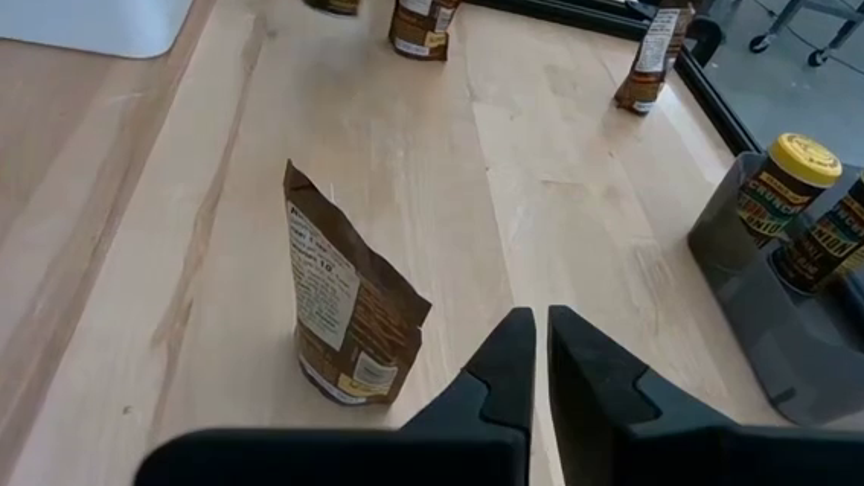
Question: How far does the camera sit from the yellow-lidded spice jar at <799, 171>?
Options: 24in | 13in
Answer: 13in

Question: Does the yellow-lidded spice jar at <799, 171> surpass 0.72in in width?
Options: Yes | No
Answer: Yes

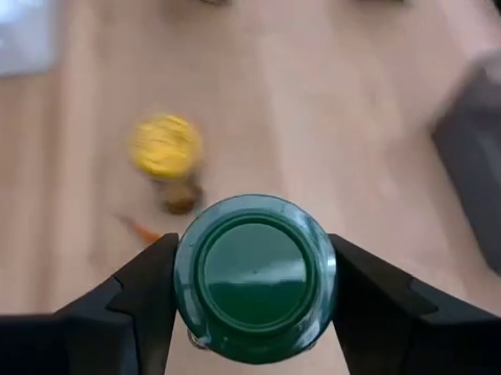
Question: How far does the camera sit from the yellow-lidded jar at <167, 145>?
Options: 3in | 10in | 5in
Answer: 10in

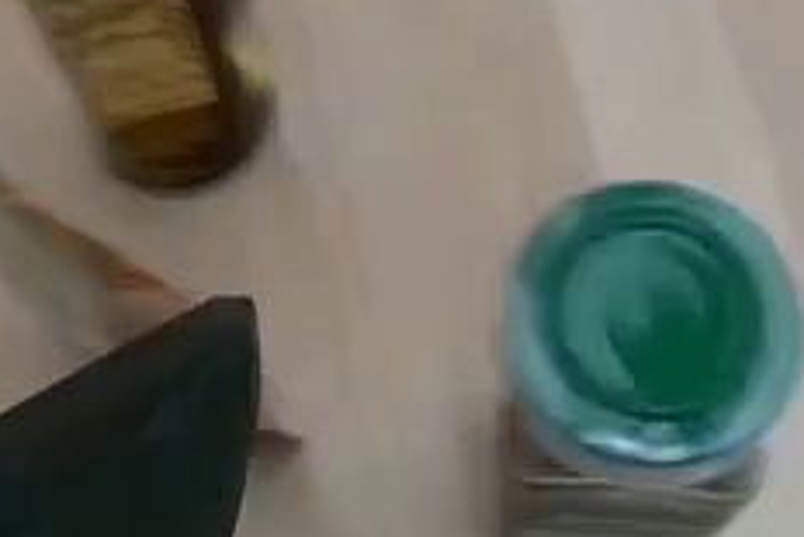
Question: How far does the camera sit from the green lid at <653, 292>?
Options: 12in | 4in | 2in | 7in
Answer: 7in

